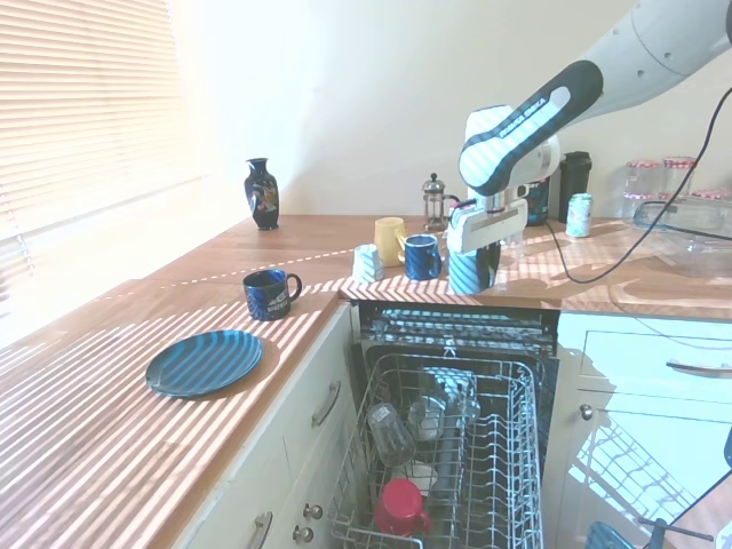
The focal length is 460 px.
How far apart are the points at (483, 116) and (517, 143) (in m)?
0.165
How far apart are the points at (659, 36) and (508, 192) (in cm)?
36.4
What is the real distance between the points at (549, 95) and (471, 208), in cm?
28.5
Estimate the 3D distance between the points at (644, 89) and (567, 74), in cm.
9.1
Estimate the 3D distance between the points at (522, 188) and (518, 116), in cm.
26.4
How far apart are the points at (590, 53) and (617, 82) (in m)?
0.053
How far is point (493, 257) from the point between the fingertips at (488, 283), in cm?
6.0
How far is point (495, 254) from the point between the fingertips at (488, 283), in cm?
6.6
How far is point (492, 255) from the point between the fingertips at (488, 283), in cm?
6.6
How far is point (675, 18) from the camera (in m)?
0.491
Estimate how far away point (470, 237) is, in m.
0.861
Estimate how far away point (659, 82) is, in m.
0.548
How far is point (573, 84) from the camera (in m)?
0.576
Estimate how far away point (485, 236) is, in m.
0.884
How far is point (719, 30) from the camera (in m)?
0.481
